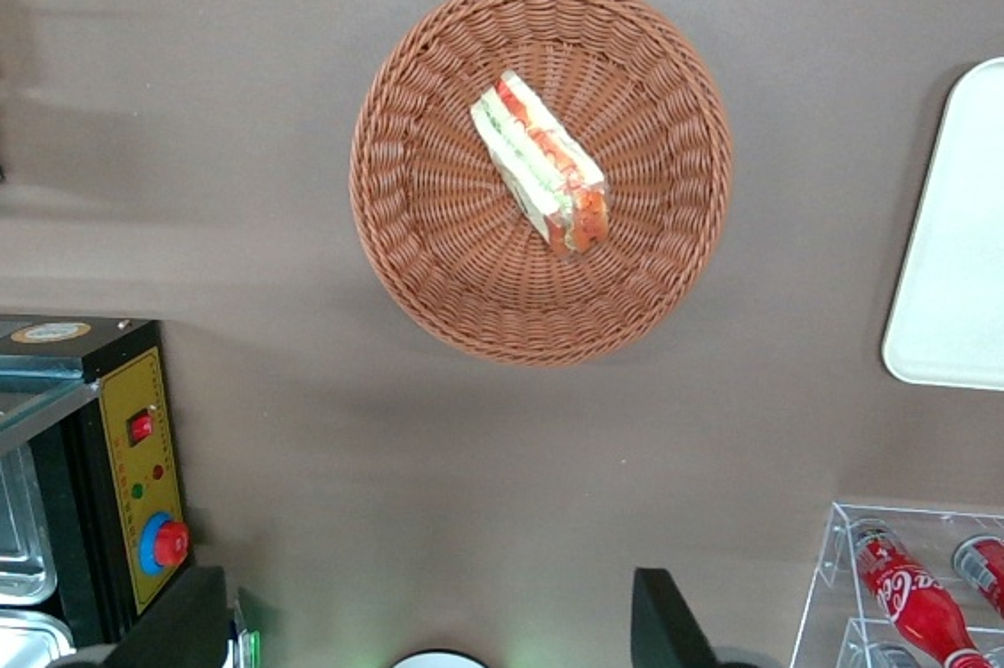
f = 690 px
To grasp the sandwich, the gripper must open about 5.5 centimeters.
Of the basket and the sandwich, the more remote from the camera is the basket.
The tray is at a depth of 56.8 centimeters.
